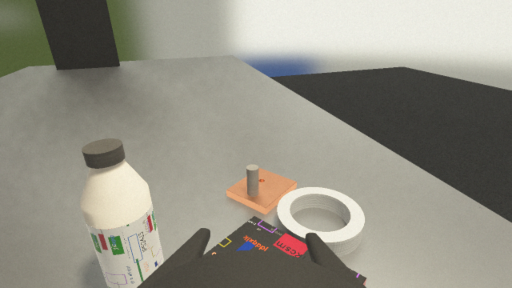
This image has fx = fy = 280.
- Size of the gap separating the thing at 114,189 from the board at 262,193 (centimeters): 13.8
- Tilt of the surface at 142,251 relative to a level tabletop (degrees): 90
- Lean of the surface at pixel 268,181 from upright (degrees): 89
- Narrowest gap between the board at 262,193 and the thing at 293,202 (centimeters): 1.4
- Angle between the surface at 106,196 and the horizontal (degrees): 64
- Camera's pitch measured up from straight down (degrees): 65
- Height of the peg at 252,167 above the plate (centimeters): 4.4
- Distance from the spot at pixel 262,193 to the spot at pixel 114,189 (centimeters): 22.9
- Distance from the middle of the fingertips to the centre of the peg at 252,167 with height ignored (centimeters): 22.6
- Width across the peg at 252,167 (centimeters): 1.7
